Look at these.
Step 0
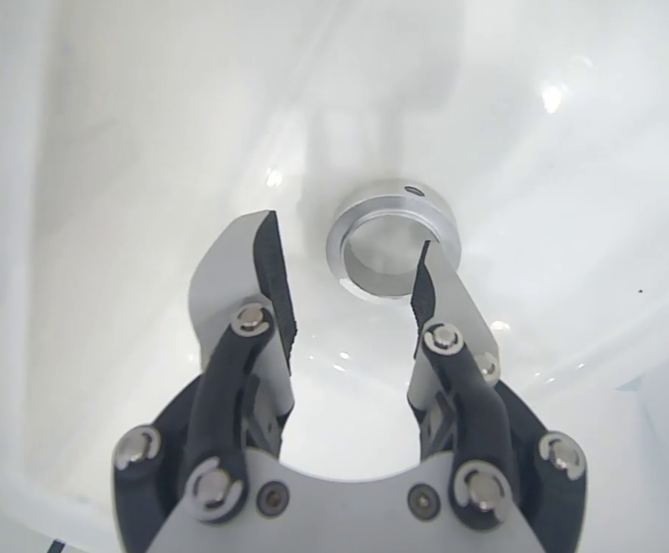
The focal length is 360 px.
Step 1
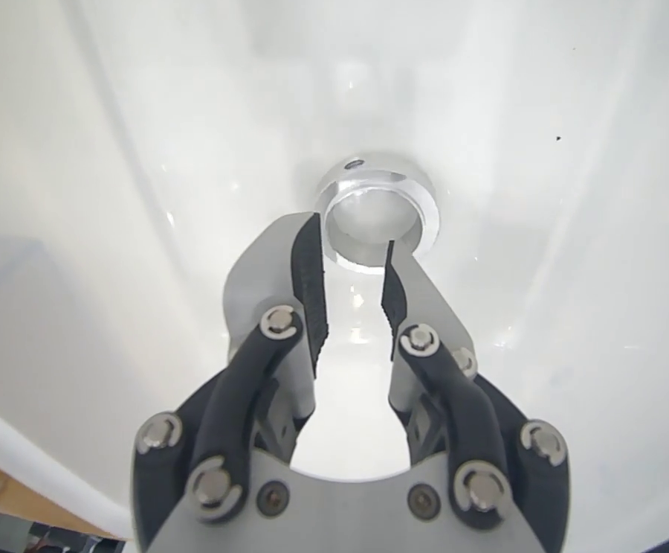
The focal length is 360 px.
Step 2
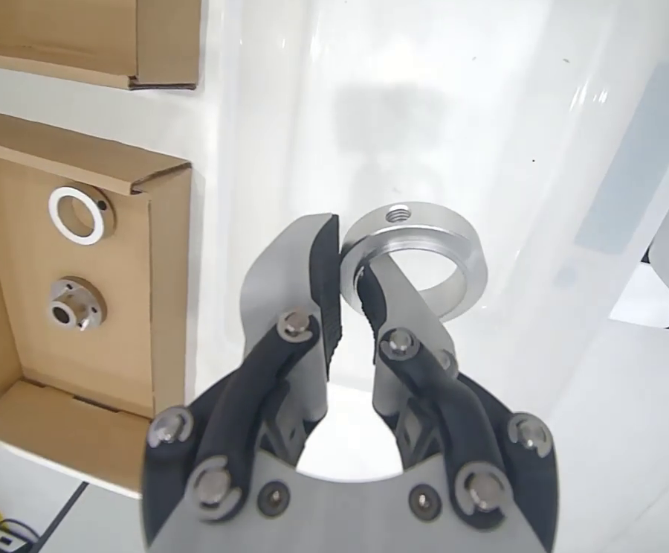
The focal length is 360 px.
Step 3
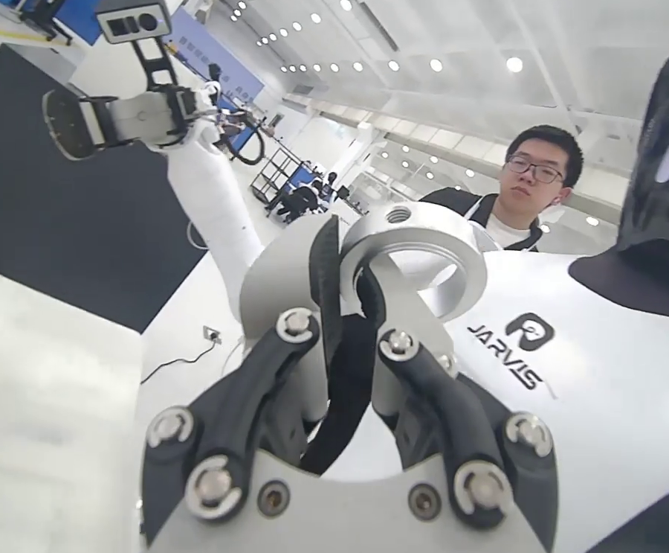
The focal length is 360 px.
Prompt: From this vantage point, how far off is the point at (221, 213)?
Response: 21.1 inches

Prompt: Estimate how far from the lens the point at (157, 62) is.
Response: 15.2 inches

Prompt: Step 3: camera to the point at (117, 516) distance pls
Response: 16.3 inches

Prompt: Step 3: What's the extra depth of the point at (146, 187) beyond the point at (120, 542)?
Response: 26.2 inches

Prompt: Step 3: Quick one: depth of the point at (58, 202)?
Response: 39.8 inches

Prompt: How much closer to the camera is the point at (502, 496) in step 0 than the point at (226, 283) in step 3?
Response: 21.3 inches

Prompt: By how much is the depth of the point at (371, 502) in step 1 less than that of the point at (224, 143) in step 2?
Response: 7.5 inches

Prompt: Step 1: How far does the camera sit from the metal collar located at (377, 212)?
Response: 5.7 inches

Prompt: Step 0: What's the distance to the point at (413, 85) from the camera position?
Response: 4.2 inches

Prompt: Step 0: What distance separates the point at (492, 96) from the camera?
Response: 4.2 inches

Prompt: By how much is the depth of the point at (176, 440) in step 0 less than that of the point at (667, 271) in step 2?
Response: 7.9 inches

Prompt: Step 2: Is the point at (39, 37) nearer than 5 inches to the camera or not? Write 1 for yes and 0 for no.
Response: 0

